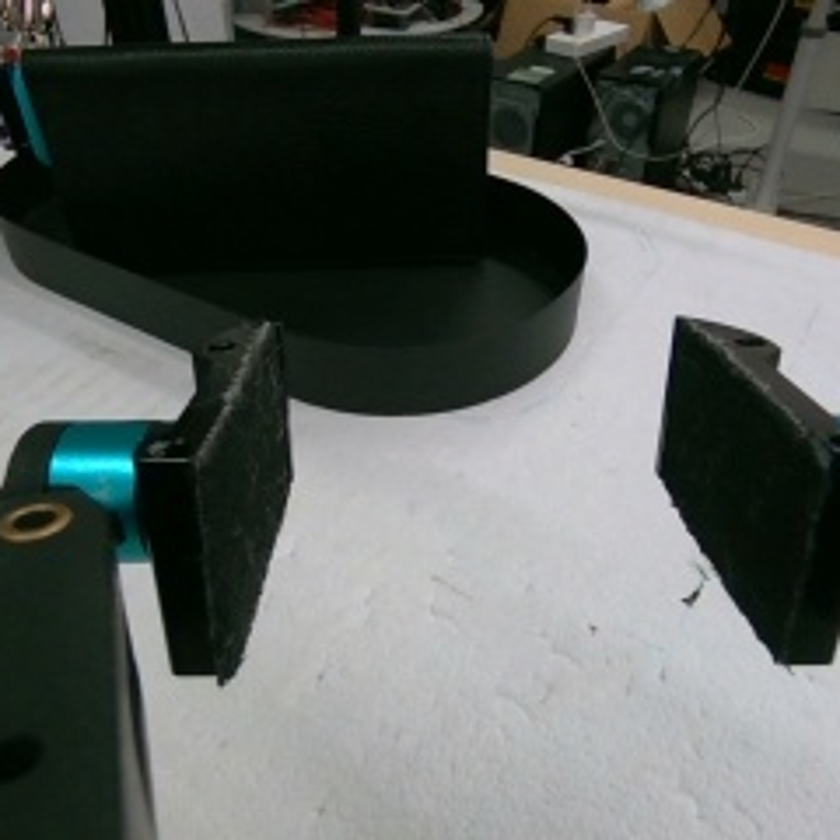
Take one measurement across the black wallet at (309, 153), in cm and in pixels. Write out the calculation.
True span ≈ 18.7 cm
Edges: (42, 162), (483, 148)
Apparent span = √((483 − 42)² + (162 − 148)²) = 441 px
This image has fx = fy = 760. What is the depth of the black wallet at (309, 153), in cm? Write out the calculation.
Depth = focal length × true span ÷ apparent span = 760 × 18.7 ÷ 441 = 32.2 cm
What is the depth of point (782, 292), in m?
0.338
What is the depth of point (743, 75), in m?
2.308
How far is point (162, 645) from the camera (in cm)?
20.1
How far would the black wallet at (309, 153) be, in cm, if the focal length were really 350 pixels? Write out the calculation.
Depth = focal length × true span ÷ apparent span = 350 × 18.7 ÷ 441 = 14.8 cm
